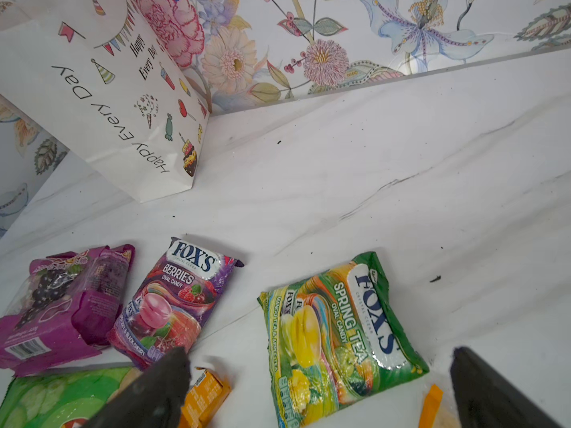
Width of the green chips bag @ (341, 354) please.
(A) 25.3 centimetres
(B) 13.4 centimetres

(B)

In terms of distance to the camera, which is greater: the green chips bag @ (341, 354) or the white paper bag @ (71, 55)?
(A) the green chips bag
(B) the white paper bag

(B)

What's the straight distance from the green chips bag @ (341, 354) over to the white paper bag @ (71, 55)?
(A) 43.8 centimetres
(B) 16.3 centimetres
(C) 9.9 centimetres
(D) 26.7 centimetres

(A)

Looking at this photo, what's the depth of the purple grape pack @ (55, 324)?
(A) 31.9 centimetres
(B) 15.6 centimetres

(A)

